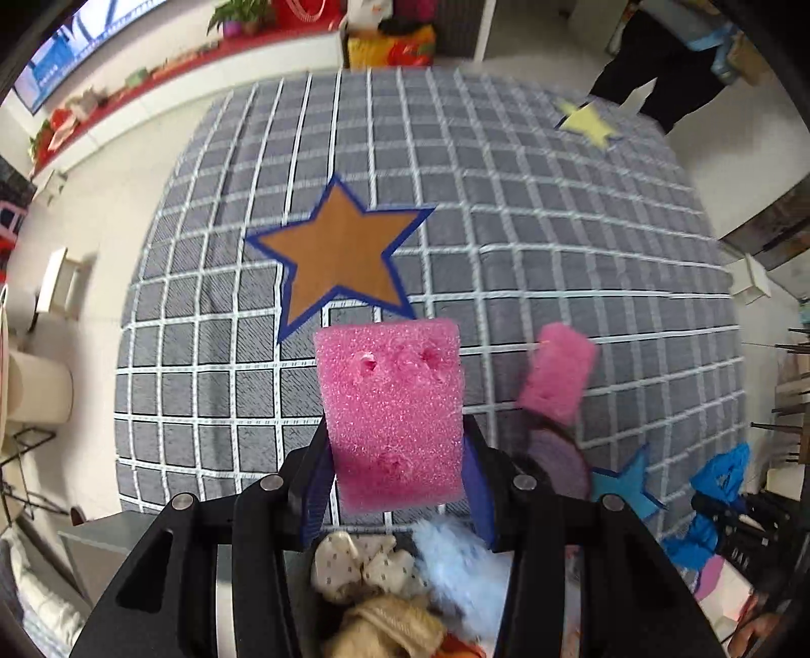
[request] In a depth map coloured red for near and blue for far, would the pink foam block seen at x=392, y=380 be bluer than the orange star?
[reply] no
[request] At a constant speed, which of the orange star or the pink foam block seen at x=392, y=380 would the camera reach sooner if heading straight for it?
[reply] the pink foam block
